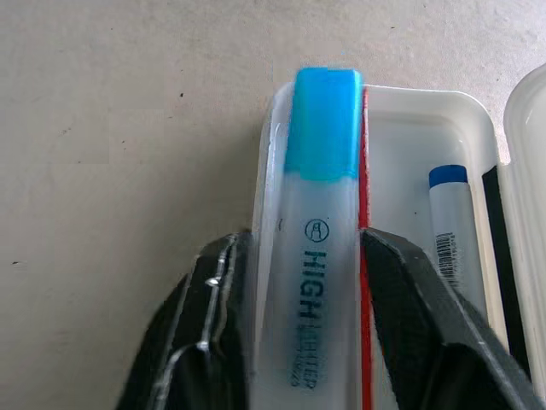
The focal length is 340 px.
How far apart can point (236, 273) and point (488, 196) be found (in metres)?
0.094

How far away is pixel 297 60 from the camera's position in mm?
150

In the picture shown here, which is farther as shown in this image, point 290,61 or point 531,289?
point 290,61

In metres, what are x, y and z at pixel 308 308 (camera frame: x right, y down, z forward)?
(0.011, 0.028, 0.092)

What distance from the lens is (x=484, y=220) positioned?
0.391ft

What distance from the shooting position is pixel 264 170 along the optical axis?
13.0 centimetres

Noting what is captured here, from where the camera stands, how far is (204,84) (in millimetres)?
144

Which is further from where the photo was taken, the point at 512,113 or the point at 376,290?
the point at 512,113

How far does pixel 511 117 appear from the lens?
121mm

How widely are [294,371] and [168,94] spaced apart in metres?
0.117

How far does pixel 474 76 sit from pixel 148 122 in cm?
14.6

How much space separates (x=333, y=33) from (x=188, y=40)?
67mm

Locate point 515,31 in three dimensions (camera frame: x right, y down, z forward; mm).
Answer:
(121, -85, 162)

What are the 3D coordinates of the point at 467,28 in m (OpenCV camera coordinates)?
(0.097, -0.086, 0.161)

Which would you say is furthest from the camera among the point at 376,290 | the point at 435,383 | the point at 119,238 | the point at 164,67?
the point at 164,67

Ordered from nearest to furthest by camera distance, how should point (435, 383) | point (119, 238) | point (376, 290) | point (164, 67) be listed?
point (435, 383) < point (376, 290) < point (119, 238) < point (164, 67)

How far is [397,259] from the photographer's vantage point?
0.251ft

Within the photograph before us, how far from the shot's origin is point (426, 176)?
130 mm

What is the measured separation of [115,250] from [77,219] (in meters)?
0.020

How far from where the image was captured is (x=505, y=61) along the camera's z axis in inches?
6.11

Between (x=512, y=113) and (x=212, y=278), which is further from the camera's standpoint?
(x=512, y=113)

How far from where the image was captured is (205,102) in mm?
141

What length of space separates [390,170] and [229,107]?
0.230 ft
